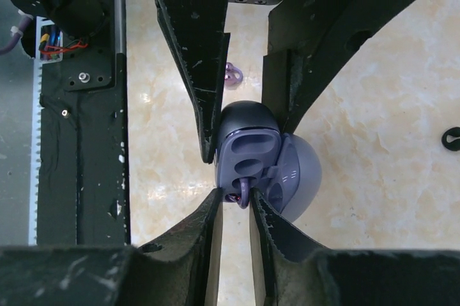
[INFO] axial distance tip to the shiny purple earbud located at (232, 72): 22.3 centimetres
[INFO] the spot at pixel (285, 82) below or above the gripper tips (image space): Above
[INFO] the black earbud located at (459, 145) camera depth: 30.1 centimetres
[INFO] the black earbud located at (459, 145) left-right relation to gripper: Right
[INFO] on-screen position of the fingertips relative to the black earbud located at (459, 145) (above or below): Below
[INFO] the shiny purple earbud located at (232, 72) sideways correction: Left: 0.9 centimetres
